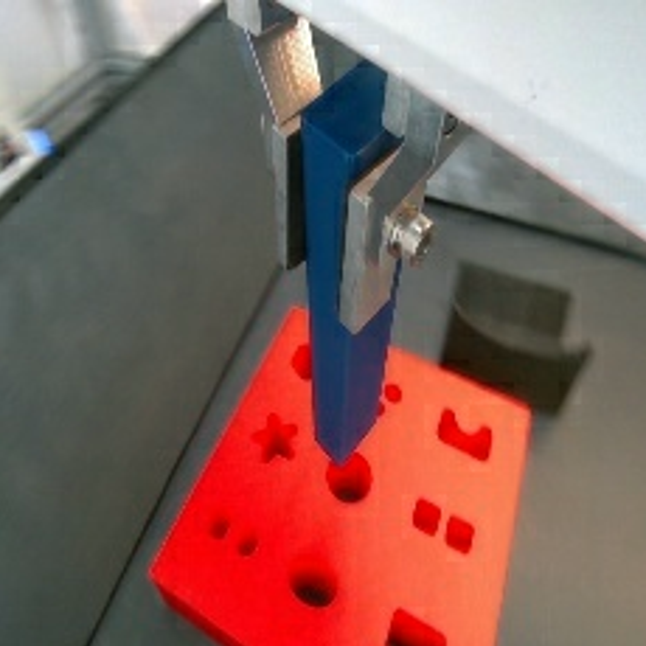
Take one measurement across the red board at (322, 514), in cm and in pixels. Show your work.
Actual size ≈ 22.8 cm
Edges: (208, 463), (500, 595)
Size in the image = √((500 - 208)² + (595 - 463)²) = 320 px
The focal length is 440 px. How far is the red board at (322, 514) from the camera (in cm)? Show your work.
Distance from the camera = focal length · actual size / size in the image = 440 · 22.8 / 320 = 31.4 cm
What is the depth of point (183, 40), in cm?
50.9
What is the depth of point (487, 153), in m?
0.579
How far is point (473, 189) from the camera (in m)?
0.586
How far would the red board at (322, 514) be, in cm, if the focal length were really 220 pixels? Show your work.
Distance from the camera = focal length · actual size / size in the image = 220 · 22.8 / 320 = 15.7 cm
